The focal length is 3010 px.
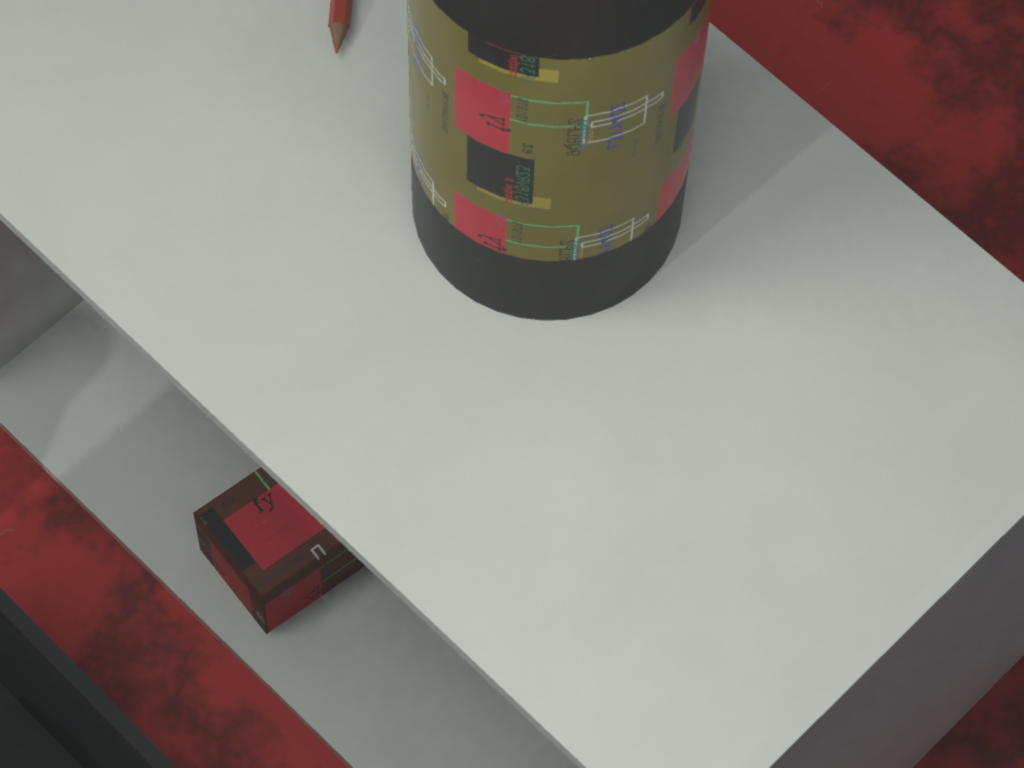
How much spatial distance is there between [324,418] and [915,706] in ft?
0.791

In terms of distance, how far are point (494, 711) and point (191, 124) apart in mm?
278

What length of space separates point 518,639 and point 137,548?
0.973 feet

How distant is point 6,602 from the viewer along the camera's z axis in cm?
103.6

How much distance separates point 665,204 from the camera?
92.8 cm

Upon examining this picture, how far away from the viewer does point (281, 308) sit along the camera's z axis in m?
0.960

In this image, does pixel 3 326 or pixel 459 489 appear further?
pixel 3 326

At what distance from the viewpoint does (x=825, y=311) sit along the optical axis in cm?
96.3

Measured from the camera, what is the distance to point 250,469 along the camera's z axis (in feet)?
3.888

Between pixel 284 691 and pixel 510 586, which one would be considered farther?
pixel 284 691

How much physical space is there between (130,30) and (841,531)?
0.955 feet

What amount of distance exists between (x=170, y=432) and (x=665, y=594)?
33.0 cm

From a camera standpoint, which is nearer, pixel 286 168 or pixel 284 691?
pixel 286 168

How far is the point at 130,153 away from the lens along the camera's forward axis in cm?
98.4

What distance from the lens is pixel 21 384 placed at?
1199 mm

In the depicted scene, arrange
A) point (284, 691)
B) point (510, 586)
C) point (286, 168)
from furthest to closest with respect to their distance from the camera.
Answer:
point (284, 691)
point (286, 168)
point (510, 586)

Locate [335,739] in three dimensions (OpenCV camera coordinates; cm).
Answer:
(-6.7, 13.4, 113.7)

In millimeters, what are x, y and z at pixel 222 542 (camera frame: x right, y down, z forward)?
(-109, 59, 1130)

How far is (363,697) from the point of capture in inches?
45.05

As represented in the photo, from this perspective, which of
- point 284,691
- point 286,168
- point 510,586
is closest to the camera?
point 510,586

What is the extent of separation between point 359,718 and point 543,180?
0.327 meters

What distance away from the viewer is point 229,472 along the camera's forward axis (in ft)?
3.885

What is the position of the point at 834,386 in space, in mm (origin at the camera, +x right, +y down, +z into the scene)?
(102, 1, 952)
